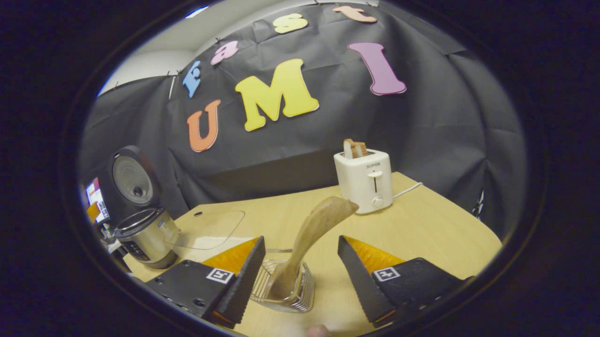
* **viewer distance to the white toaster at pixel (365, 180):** 363 millimetres
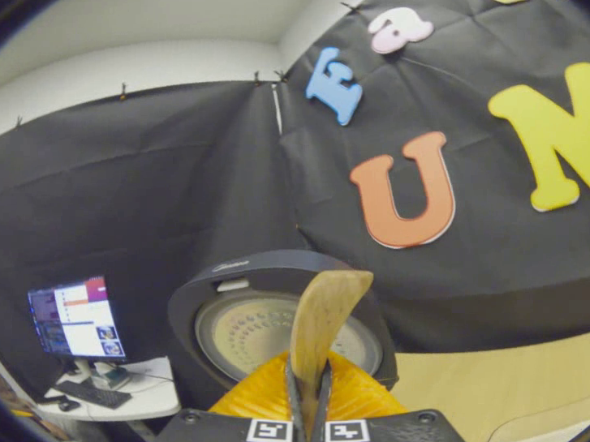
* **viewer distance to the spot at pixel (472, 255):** 532 millimetres
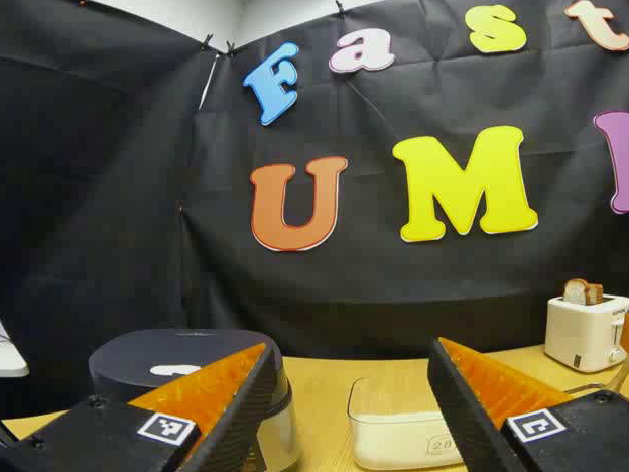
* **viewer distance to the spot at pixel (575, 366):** 397 millimetres
